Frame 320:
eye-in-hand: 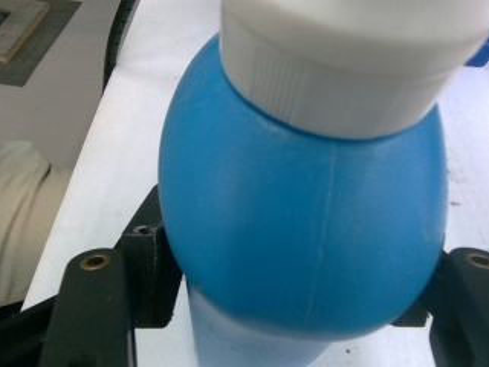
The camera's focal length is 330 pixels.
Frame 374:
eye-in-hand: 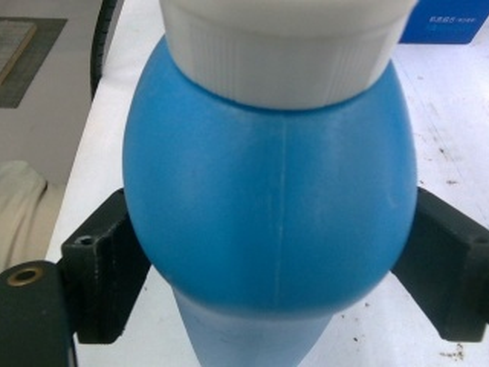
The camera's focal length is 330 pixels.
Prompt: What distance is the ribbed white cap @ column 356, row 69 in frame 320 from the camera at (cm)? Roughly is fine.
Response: 4 centimeters

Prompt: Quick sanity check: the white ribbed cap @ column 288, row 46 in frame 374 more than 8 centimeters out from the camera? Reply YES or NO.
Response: NO

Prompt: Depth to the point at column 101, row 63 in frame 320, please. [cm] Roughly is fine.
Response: 121 centimeters

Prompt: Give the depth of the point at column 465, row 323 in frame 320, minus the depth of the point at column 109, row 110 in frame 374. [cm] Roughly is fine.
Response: -22 centimeters

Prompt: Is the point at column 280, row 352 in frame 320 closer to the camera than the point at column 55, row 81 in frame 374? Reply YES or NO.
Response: YES

